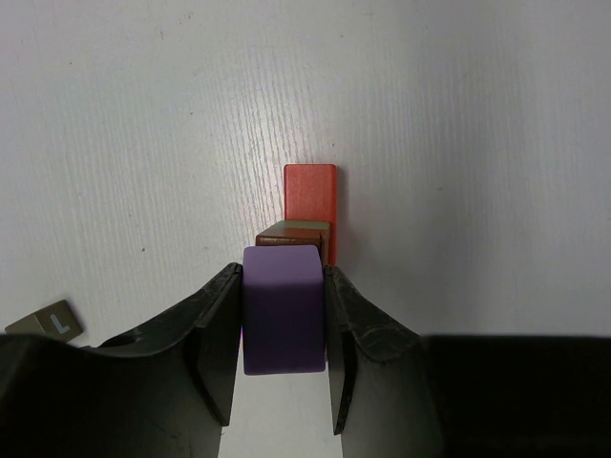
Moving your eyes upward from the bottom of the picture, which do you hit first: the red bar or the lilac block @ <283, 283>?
the lilac block
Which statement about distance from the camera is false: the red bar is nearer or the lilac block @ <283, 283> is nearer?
the red bar is nearer
